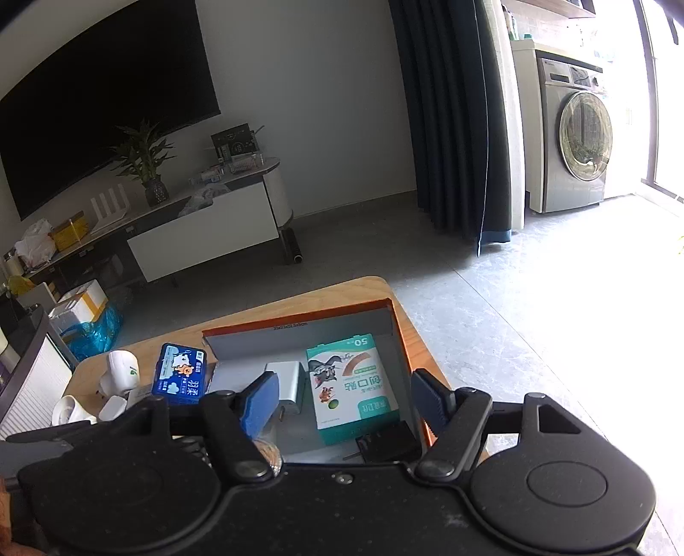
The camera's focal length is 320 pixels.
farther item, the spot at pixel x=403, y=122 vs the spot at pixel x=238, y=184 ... the spot at pixel x=403, y=122
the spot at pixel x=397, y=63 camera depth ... 1.13 meters
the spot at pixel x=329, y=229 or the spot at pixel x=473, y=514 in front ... the spot at pixel x=473, y=514
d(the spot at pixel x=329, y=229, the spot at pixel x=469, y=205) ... 0.68 meters
